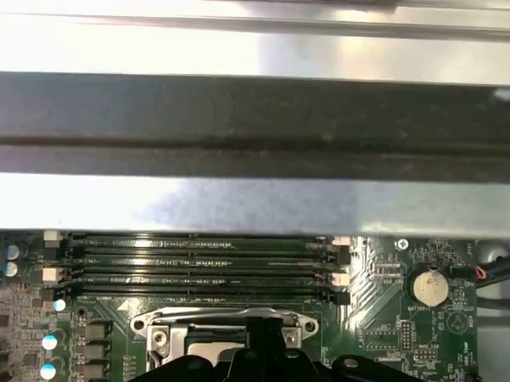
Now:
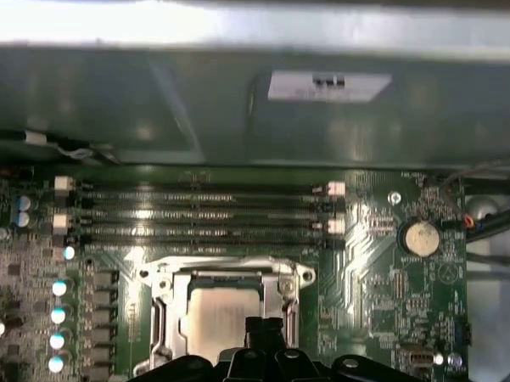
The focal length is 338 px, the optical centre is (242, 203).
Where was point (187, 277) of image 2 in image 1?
[184, 329]
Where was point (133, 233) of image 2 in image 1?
[127, 281]
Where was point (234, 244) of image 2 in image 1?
[233, 293]
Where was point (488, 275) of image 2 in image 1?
[500, 321]
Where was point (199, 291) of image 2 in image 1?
[197, 345]
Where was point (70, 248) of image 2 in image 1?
[61, 301]
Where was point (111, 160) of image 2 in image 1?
hidden
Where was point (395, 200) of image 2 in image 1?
[402, 246]
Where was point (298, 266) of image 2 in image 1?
[300, 317]
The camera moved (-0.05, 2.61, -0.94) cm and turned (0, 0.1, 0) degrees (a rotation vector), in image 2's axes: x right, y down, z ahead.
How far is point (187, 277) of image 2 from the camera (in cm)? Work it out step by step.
Match in image 1: (184, 329)
Lens distortion: small
Corrected for the turn = (184, 329) rotated by (0, -0.1, 0) degrees = (183, 329)
Shift in y = 329 - 277 = 52 px
Pixels from centre = 329 - 203 = 126 px
Depth = (focal length · move down - pixels from centre · move ahead) / shift = (338 · 2.61 - 126 · (-0.94)) / 52 = (882.18 - (-118.44)) / 52 = 1000.62 / 52 = 19.2 cm
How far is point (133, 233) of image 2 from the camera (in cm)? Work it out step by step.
Match in image 1: (127, 281)
Lens distortion: small
Corrected for the turn = (127, 281) rotated by (0, -0.1, 0) degrees = (126, 281)
Shift in y = 281 - 233 = 48 px
Pixels from centre = 281 - 203 = 78 px
Depth = (focal length · move down - pixels from centre · move ahead) / shift = (338 · 2.61 - 78 · (-0.94)) / 48 = (882.18 - (-73.32)) / 48 = 955.5 / 48 = 19.9 cm
